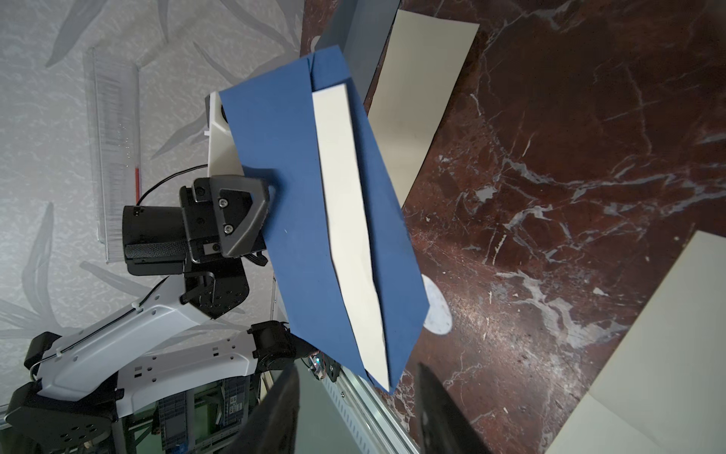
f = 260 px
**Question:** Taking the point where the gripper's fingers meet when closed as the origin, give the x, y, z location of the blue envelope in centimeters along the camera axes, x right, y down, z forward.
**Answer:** (-5.3, -12.0, 5.9)

